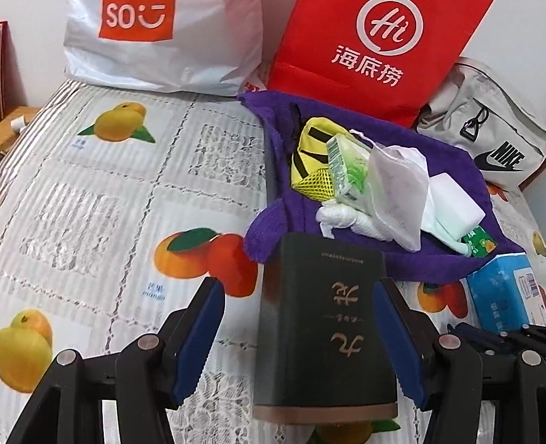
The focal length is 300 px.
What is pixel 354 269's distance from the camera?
190 mm

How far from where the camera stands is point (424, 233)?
290 mm

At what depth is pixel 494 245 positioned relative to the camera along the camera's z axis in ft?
1.063

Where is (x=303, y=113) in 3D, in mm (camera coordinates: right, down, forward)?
(34, -127, 333)

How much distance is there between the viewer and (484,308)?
0.884 ft

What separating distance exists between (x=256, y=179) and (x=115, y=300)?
17.1 cm

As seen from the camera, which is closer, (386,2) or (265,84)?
(386,2)

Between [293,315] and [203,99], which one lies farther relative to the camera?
[203,99]

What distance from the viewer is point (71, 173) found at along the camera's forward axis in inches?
8.96

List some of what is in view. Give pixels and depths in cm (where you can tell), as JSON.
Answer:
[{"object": "yellow mesh pouch", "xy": [310, 156]}, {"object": "dark green box", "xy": [325, 321], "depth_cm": 16.3}, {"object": "grey Nike pouch", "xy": [492, 131], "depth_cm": 37.8}, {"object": "red paper bag", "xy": [380, 21], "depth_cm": 27.8}, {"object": "purple towel", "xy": [463, 175], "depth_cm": 38.5}]

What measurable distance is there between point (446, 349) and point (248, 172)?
250mm

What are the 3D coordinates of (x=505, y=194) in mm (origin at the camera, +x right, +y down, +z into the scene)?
(478, -51, 479)

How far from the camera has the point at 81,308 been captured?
176 millimetres

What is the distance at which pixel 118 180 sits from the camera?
0.792 feet

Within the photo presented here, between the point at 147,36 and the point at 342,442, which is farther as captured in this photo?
the point at 147,36

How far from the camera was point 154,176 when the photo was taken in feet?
0.838

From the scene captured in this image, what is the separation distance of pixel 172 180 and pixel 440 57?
1.187ft

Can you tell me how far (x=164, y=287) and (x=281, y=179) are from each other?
0.145 meters
